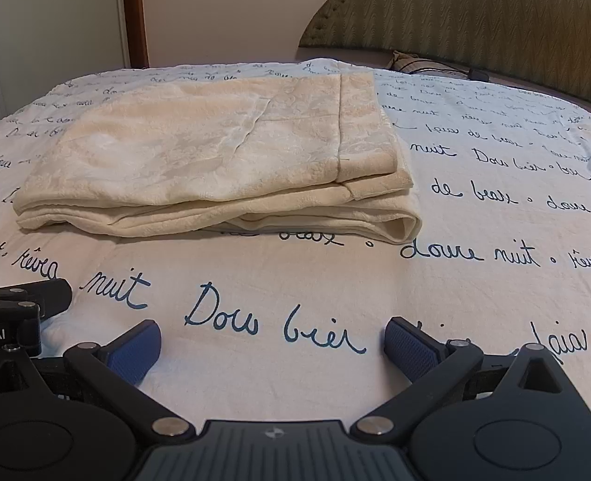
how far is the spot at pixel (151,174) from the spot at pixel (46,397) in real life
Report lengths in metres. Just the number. 0.171
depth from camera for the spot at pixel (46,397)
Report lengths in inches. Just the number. 2.1
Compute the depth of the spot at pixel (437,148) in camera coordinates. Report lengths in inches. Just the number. 11.5
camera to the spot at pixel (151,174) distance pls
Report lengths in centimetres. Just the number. 20.2
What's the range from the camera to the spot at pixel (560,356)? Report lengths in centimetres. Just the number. 12.1
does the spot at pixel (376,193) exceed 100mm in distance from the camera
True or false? True
